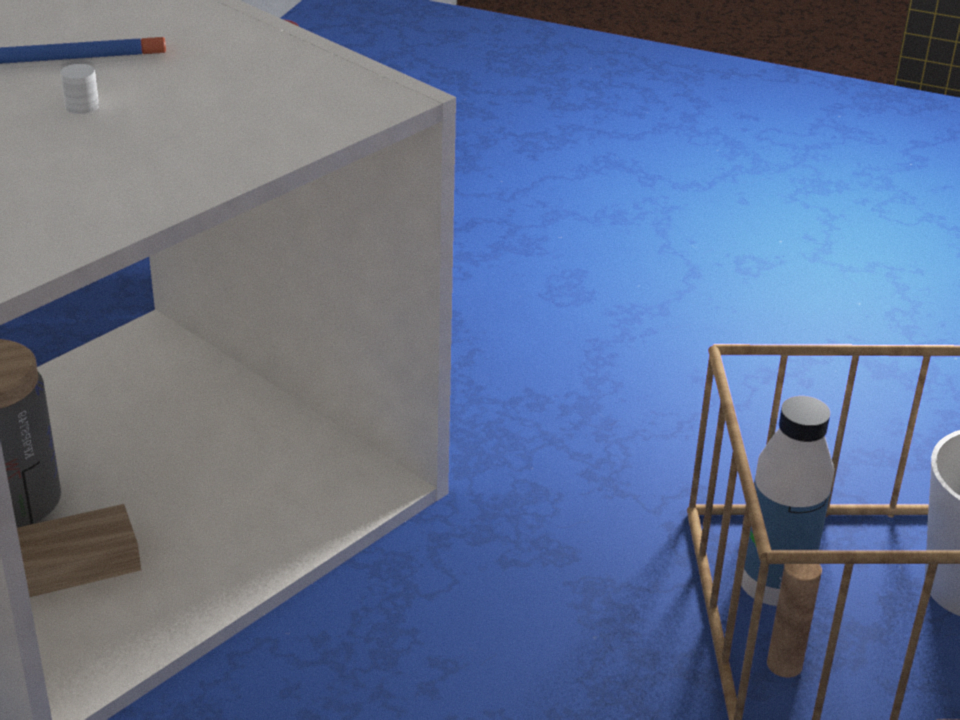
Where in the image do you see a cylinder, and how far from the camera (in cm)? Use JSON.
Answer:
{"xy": [793, 618], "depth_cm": 97.9}

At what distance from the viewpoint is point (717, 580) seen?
3.380 ft

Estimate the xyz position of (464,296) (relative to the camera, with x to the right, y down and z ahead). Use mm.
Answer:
(-13, -53, 1350)

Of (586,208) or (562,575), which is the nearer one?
(562,575)

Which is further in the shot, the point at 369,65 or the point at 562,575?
the point at 562,575

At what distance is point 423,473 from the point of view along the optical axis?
3.719ft

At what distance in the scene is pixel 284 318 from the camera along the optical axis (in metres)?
1.18

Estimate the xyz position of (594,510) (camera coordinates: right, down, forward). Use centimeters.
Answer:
(8.0, 10.5, 113.3)

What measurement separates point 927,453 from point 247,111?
1.869 ft

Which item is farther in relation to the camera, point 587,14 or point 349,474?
point 587,14

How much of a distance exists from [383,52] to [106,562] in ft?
2.75

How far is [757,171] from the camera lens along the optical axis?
1538 mm

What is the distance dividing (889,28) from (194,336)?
263.4cm

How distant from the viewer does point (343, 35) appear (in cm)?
176.3

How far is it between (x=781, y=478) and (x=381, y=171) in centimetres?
31.5

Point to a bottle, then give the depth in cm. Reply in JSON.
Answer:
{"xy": [791, 489], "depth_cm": 100.3}

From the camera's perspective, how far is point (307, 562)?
106.5cm

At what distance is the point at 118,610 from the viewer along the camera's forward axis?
1025 mm

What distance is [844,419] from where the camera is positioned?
1083mm
